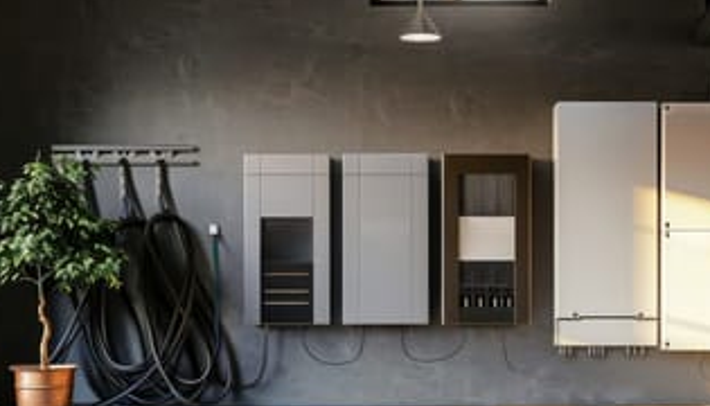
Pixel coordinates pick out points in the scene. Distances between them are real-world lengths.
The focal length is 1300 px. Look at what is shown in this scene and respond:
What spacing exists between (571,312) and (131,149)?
11.4 feet

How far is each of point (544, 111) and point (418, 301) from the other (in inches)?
68.6

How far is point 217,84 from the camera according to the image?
9.92 metres

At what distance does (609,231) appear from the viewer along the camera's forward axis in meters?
9.39

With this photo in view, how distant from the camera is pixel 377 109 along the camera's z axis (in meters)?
9.86

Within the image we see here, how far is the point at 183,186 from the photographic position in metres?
9.87

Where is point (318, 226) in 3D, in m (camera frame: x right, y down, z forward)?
(-0.26, 0.17, 9.59)

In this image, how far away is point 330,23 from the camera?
9.91 meters

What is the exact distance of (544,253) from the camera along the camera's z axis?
974 centimetres

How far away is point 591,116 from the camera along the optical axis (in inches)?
371

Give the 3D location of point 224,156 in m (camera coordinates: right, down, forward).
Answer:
(-0.99, -0.35, 9.88)

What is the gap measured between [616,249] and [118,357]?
3.78 m

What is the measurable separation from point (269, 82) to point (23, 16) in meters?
1.92

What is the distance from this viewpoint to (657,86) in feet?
32.1

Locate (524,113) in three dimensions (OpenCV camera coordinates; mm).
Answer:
(1287, -678, 9810)

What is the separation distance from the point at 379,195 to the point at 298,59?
4.05 ft

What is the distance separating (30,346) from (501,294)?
3.53 meters

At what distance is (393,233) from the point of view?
9.59 metres
